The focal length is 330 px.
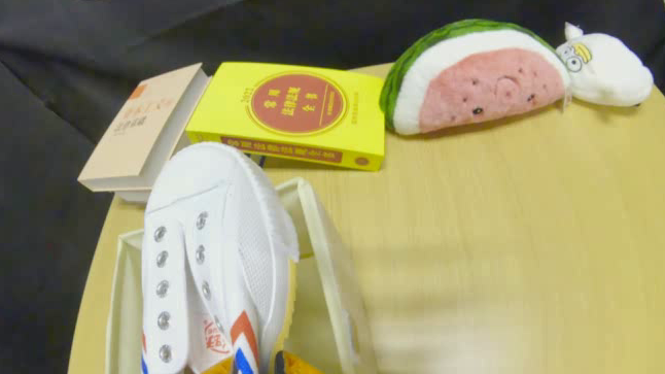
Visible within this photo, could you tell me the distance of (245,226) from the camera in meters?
0.145

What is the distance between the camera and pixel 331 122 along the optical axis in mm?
449

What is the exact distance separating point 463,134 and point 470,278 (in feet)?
0.800

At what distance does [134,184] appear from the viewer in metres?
0.422

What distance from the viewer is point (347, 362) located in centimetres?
16.5

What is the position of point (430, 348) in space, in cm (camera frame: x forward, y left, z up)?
(29.8, -11.2, -18.8)

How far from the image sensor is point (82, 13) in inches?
19.10

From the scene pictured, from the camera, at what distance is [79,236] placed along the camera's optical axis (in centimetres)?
74.5

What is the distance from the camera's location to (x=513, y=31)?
0.369m

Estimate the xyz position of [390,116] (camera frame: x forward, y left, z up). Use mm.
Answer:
(457, -85, 113)

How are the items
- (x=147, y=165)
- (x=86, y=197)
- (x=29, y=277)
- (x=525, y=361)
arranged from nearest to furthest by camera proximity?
(x=525, y=361) < (x=147, y=165) < (x=29, y=277) < (x=86, y=197)

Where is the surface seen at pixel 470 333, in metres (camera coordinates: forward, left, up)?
(0.297, -0.155, -0.170)

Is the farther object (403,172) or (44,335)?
(44,335)

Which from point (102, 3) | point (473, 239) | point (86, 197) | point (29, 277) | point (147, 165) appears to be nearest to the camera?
point (473, 239)

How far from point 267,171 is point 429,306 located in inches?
12.83

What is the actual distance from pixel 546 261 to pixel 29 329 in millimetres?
1149

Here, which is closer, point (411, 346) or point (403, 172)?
point (411, 346)

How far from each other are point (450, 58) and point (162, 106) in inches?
17.72

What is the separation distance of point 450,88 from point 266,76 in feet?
0.914

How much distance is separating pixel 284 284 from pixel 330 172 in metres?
0.350

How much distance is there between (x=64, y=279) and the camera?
26.72 inches

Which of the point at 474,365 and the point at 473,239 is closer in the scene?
the point at 474,365

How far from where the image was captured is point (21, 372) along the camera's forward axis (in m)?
0.455
